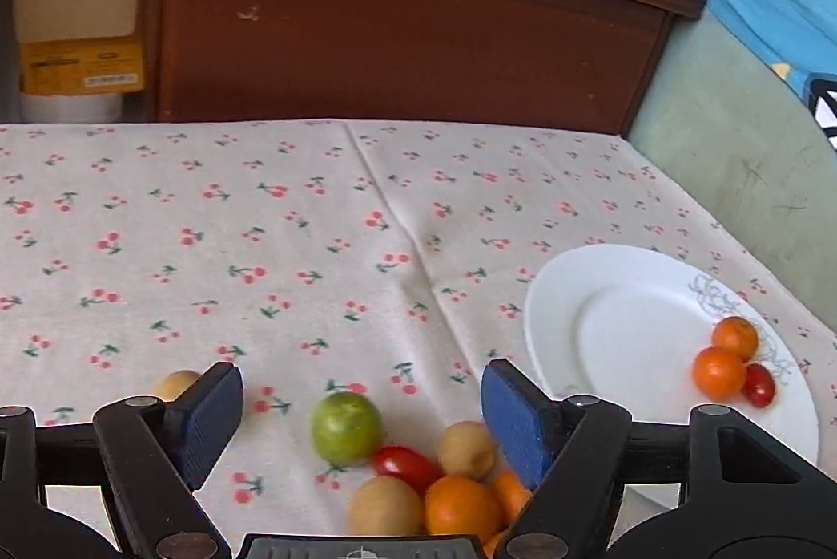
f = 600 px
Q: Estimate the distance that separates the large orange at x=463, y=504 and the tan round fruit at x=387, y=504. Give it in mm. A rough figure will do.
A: Roughly 28 mm.
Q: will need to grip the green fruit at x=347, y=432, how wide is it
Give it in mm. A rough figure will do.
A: Probably around 27 mm.
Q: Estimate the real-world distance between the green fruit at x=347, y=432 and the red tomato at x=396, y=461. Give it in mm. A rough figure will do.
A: Looks like 24 mm.
